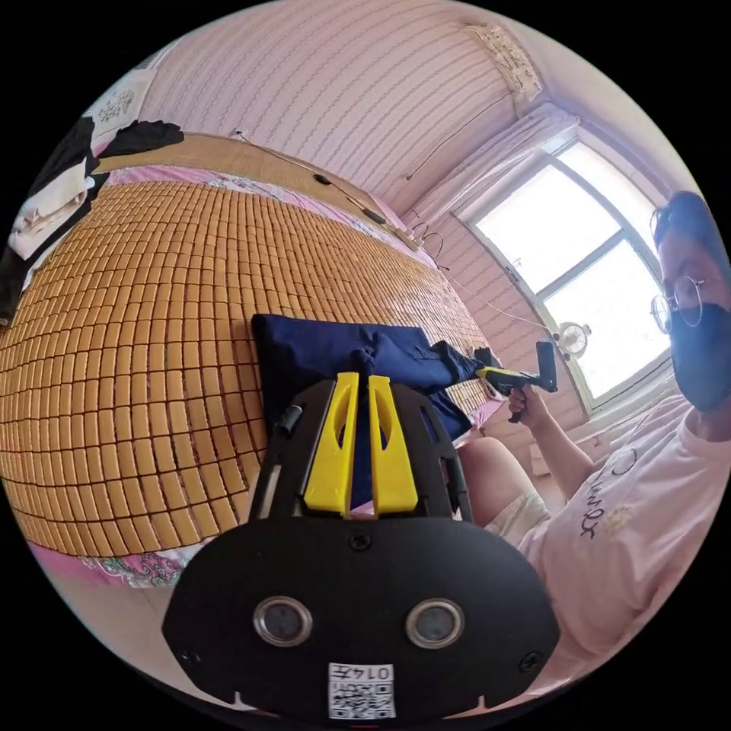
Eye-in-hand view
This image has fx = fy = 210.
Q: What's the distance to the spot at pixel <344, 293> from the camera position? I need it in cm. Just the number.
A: 57.7
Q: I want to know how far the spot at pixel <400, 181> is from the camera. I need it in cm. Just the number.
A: 160.9
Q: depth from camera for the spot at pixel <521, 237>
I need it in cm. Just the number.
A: 152.2
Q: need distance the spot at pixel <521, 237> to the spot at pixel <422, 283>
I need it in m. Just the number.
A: 1.543
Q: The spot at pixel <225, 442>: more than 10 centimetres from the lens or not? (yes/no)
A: Yes.
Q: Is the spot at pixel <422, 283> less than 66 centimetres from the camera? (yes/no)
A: No.
